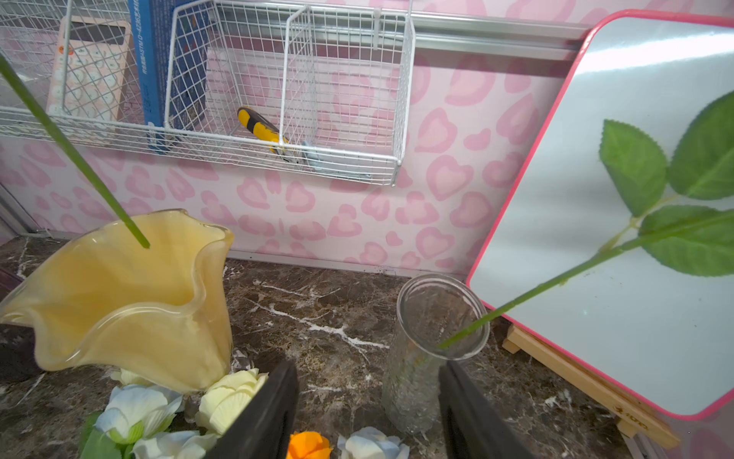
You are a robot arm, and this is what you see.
If motion from the white rose at pixel (141, 408)'s position to the bluish-white rose at pixel (368, 443)'s position continued one more equal step, would it end up to the right or left of the bluish-white rose at pixel (368, 443)? Format: JSON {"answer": "right"}
If the aim is to nudge the white rose at pixel (141, 408) so it ends up nearer the bluish-white rose at pixel (368, 443), should the gripper contact the white rose at pixel (141, 408) on its left or right side from the camera's perspective? Format: JSON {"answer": "left"}
